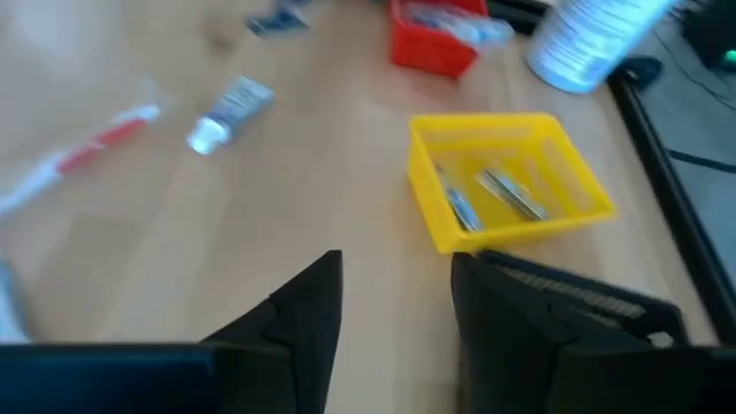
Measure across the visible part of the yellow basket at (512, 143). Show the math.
Real span ≈ 15.5 cm
Edges: (414, 189), (582, 158)
Span in the image = √((582 - 414)² + (189 - 158)²) = 171 px
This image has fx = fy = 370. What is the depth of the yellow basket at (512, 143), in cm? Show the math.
Distance = focal length × real span / span in the image = 370 × 15.5 / 171 = 33.5 cm
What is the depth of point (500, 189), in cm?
35.6
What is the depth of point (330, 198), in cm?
31.2
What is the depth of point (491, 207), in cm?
34.6
